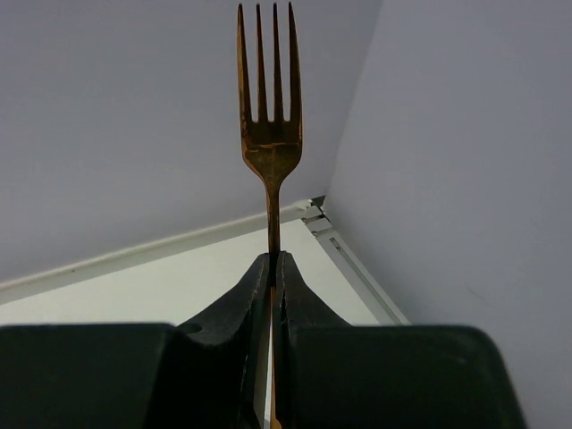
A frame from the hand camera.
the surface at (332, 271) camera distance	46.3 cm
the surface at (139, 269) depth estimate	42.7 cm
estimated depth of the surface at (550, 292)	30.0 cm
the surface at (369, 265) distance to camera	50.6 cm
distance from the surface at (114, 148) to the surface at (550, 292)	42.7 cm
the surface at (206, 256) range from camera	45.4 cm
